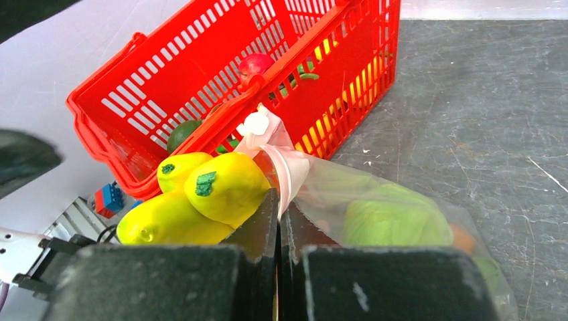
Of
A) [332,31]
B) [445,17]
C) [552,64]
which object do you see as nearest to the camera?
[332,31]

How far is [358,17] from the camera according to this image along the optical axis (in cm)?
35.1

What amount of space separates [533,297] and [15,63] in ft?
2.860

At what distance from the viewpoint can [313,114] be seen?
1.248 feet

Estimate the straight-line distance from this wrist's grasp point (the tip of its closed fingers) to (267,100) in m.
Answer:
0.170

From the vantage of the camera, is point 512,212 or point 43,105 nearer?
point 512,212

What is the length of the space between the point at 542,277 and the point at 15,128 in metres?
0.873

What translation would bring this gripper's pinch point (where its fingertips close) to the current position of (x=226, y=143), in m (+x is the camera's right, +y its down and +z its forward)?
(-0.054, -0.035, 0.138)

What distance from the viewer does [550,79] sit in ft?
1.400

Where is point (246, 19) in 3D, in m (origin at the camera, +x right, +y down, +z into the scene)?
(-0.071, -0.278, 0.564)

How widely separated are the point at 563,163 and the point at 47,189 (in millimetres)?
930

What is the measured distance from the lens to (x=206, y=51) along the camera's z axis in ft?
1.768

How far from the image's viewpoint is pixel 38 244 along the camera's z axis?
15.05 inches

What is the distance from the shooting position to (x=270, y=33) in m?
0.610

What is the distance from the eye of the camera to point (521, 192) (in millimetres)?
355

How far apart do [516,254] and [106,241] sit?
26.24 inches

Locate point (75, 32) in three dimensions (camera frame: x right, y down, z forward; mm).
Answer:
(-433, -270, 599)

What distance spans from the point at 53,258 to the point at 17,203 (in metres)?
0.351

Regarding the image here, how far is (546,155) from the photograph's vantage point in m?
0.368

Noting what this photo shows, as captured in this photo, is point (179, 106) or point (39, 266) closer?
point (39, 266)

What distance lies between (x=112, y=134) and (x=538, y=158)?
567mm

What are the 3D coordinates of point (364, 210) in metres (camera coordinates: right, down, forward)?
(0.107, 0.064, 0.376)

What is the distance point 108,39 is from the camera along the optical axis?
64.8 cm

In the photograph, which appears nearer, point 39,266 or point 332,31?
point 332,31

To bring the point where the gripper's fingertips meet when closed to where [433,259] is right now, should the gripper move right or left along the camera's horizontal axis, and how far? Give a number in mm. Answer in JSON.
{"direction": "right", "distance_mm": 19}

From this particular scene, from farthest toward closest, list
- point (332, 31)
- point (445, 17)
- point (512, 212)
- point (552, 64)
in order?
point (445, 17)
point (552, 64)
point (512, 212)
point (332, 31)

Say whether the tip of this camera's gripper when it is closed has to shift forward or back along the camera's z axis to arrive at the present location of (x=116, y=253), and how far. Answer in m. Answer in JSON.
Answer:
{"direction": "back", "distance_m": 0.116}
